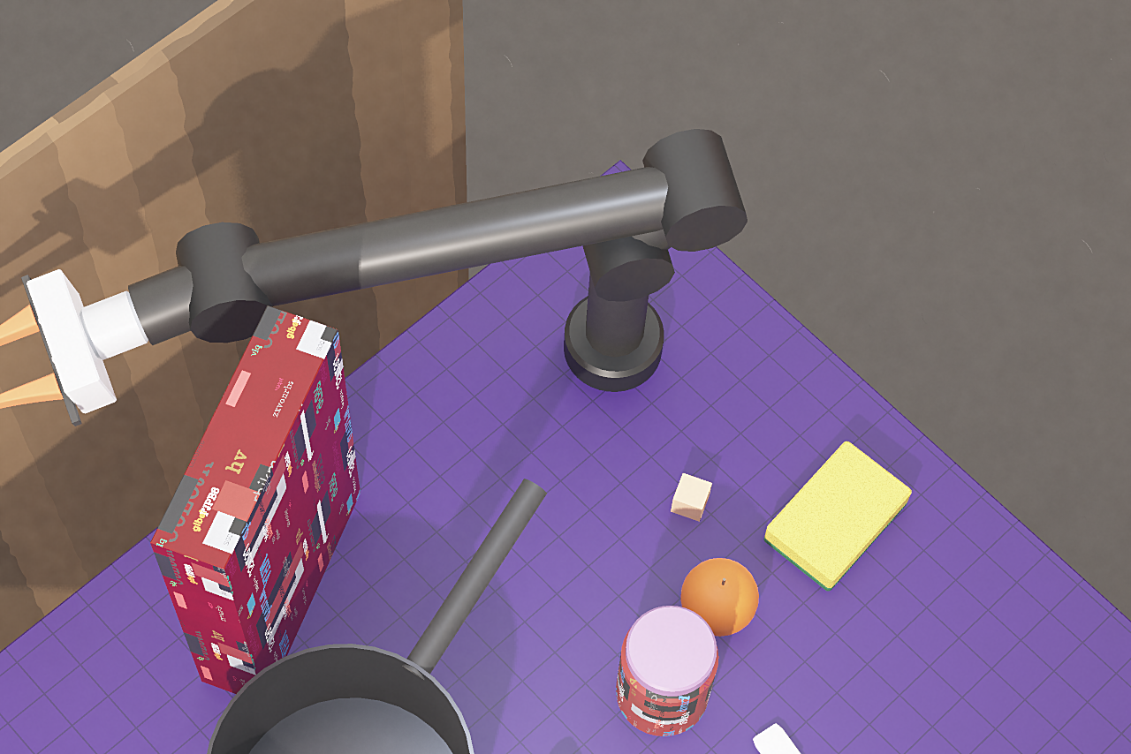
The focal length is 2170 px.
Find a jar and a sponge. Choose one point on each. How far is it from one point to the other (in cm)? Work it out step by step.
Jar: pixel (666, 671), depth ~ 165.3 cm
Sponge: pixel (837, 516), depth ~ 180.6 cm
Difference across the image ~ 18.4 cm
Depth difference = 180.6 - 165.3 = 15.3 cm
Total distance = sqrt(difference across the image**2 + depth difference**2) = sqrt(18.4**2 + 15.3**2) = 23.9 cm
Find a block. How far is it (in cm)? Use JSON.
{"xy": [691, 497], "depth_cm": 181.1}
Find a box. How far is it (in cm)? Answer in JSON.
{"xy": [261, 501], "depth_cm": 152.2}
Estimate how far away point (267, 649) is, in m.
1.69
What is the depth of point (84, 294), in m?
1.93
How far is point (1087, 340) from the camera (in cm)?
272.0
